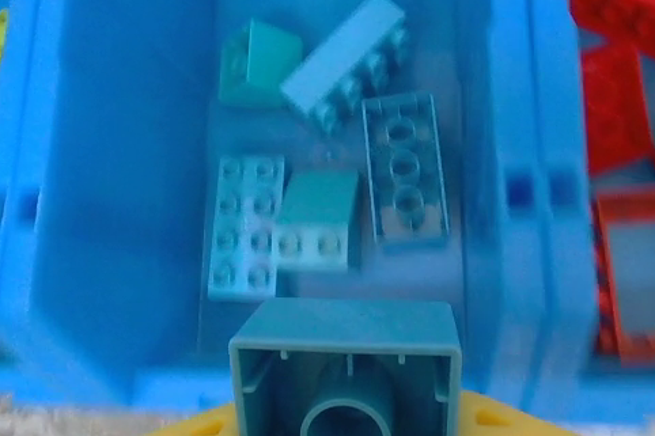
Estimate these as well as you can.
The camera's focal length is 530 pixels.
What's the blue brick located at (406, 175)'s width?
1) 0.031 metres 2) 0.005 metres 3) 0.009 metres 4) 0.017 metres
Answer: 1
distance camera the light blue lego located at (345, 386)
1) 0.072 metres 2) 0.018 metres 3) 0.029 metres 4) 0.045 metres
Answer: 1
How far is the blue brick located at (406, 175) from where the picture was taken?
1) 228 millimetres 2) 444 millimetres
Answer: 1
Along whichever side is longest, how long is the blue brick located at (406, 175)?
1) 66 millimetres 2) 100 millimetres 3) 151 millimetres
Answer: 1
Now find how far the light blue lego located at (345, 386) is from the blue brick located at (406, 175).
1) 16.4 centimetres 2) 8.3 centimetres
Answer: 1
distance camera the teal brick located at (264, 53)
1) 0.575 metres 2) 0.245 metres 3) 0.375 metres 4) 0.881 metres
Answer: 2
